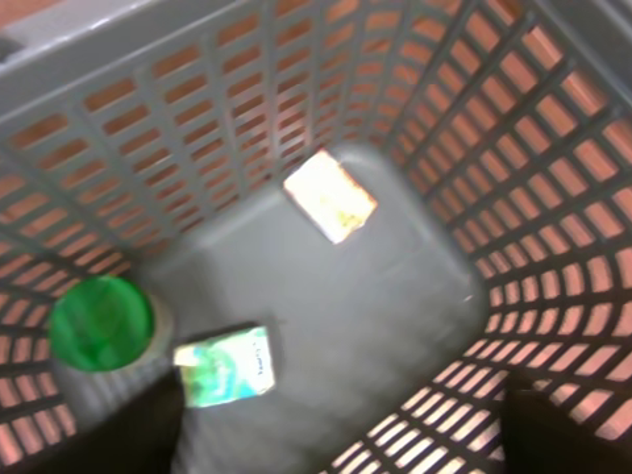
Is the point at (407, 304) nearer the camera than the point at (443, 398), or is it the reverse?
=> The point at (443, 398).
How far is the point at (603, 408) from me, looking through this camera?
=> 212mm.
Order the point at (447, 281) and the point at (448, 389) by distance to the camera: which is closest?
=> The point at (448, 389).
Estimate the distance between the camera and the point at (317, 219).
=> 413mm.
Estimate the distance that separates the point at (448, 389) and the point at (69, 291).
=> 295mm.
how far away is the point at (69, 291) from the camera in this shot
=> 301mm.
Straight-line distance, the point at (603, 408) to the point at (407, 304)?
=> 204mm.
